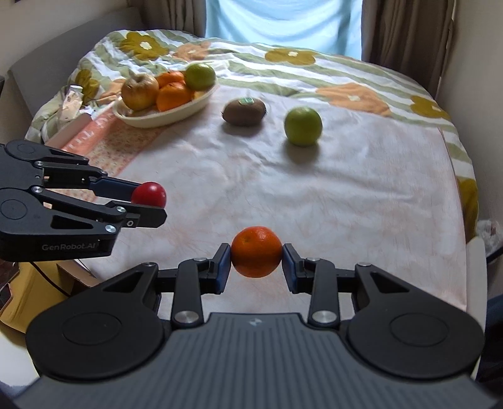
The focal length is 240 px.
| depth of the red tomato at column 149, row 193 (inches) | 7.1 |
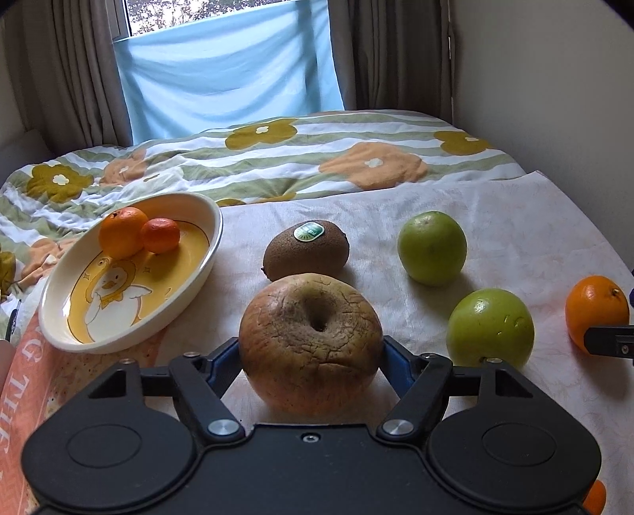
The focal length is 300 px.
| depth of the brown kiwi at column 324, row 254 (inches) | 8.0 |
